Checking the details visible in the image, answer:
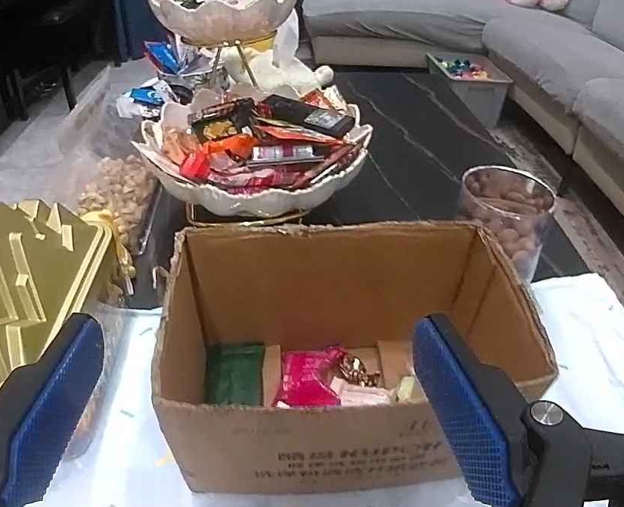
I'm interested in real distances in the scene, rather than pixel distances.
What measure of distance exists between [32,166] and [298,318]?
4.903 feet

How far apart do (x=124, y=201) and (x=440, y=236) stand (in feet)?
1.359

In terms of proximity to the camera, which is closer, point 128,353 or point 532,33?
point 128,353

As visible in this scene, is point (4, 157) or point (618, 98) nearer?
point (618, 98)

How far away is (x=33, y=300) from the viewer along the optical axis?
29.6 cm

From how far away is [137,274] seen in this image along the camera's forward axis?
50.5 centimetres

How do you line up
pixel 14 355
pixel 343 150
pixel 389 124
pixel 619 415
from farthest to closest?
pixel 389 124 > pixel 343 150 > pixel 619 415 > pixel 14 355

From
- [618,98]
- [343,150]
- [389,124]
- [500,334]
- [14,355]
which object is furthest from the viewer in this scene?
[618,98]

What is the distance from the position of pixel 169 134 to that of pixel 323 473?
0.399 metres

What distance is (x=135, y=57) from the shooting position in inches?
92.74

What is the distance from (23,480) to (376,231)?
0.298 m

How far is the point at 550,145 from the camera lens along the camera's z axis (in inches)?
63.08

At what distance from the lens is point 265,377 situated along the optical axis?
0.393 metres

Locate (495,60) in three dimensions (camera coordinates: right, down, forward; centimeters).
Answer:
(75.3, -73.5, 163.9)

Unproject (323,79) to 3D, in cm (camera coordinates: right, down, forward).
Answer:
(2.8, -35.8, 91.5)

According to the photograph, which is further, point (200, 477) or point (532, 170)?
point (532, 170)

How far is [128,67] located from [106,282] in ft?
7.511

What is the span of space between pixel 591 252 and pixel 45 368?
136.2 cm

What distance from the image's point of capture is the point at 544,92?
135.0cm

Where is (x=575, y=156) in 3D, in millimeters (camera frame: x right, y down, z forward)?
(816, -268, 1243)

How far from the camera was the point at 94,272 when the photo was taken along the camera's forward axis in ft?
1.191

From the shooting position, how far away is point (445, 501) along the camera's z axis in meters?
0.323

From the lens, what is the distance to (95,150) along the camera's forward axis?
0.492m
